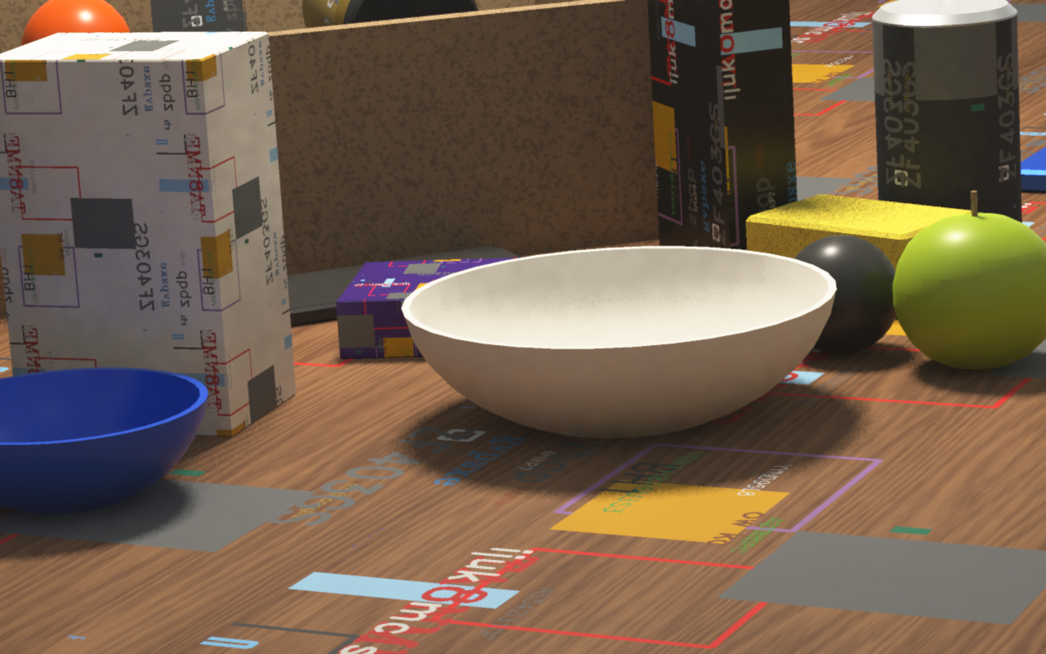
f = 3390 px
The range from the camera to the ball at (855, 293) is 1.40 meters.
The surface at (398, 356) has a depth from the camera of 1.47 meters.
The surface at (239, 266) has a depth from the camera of 1.36 meters.
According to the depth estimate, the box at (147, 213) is 1.35 meters from the camera.
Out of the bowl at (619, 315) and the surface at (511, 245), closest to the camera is the bowl at (619, 315).
